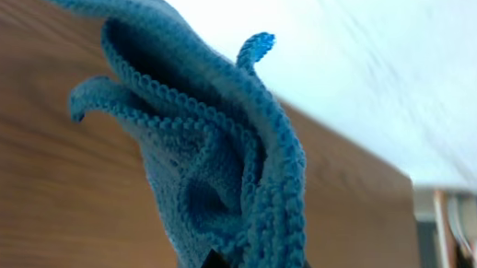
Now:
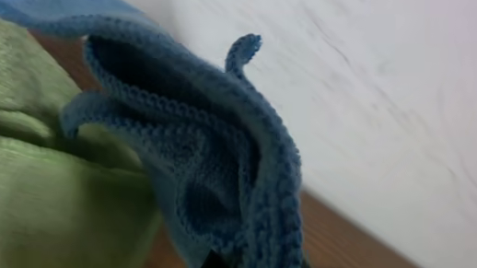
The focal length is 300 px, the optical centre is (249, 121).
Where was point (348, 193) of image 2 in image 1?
[222, 32]
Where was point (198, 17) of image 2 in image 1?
out of view
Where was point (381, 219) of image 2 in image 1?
[266, 63]
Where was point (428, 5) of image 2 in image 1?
out of view
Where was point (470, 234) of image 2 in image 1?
[353, 70]
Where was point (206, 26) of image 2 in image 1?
out of view
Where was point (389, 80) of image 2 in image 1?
out of view
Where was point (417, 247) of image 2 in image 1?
[310, 93]
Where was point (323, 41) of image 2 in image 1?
out of view
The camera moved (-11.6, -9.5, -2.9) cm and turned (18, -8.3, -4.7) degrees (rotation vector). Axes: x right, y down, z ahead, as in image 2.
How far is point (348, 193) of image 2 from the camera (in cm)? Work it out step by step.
In image 1: (222, 32)
Lens distortion: small
Corrected for the turn = (222, 32) rotated by (-18, 8.3, 4.7) degrees = (269, 129)
Shift in x = 269 - 348 = -79 px
Pixels from centre = 269 - 249 = 20 px
Depth = (focal length * move right - pixels from centre * move ahead) / shift = (300 * (-11.6) - 20 * (-2.9)) / (-79) = (-3480 - (-58)) / (-79) = -3422 / (-79) = 43.3 cm
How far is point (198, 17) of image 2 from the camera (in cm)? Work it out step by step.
In image 1: out of view, so can't triangulate
Estimated depth ≈ 27.4 cm
